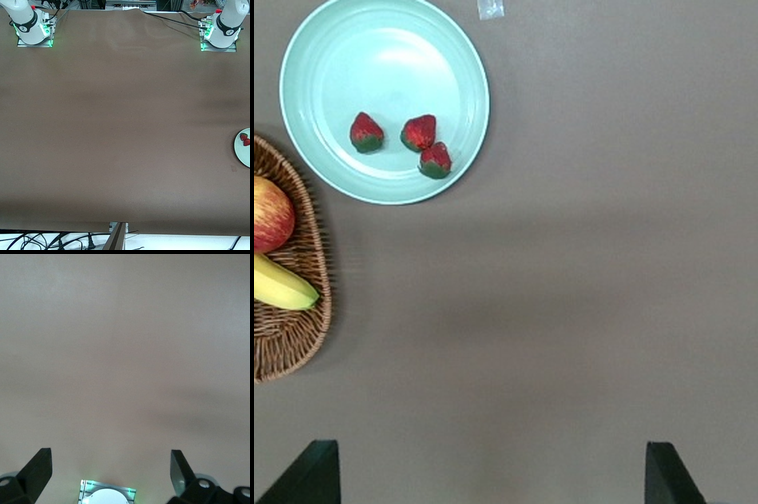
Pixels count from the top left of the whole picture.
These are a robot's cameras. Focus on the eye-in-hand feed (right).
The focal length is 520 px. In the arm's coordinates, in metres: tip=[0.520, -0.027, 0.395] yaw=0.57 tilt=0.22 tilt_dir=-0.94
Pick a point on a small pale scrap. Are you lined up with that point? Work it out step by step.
Small pale scrap: at (489, 2)
Spot straight below the gripper: (511, 201)
Offset right in the picture ≈ -0.016 m
Offset up in the picture ≈ 0.192 m
Picture right, in the arm's axes = (cos(yaw), sin(yaw)) = (cos(0.57), sin(0.57)) = (0.842, 0.540)
Picture up, in the arm's axes = (-sin(yaw), cos(yaw)) = (-0.540, 0.842)
Move = offset right × picture right + offset up × picture up = -0.016 × (0.842, 0.540) + 0.192 × (-0.540, 0.842) = (-0.117, 0.153) m
Target = tip + move = (0.520, -0.027) + (-0.117, 0.153) = (0.403, 0.126) m
Distance to move = √((-0.117)² + 0.153²) = 0.193 m
Lined up (within 0.02 m)? 0.193 ≥ 0.02, so no
